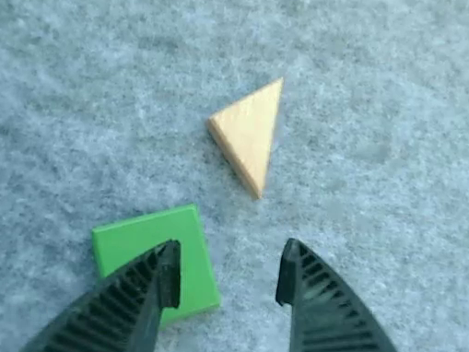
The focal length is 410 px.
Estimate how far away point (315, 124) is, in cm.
16.7
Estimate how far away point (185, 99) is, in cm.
15.7
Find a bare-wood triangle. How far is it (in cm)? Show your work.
Location: (250, 141)
Endpoints: (208, 127), (273, 139)
Span in pixels = sqrt((273 - 208)^2 + (139 - 127)^2) = 66 px
Actual span ≈ 2.4 cm
Depth = focal length * actual span / span in pixels = 410 * 2.4 / 66 = 14.9 cm
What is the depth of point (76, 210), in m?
0.14
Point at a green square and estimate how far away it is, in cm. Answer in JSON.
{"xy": [196, 271], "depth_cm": 13.7}
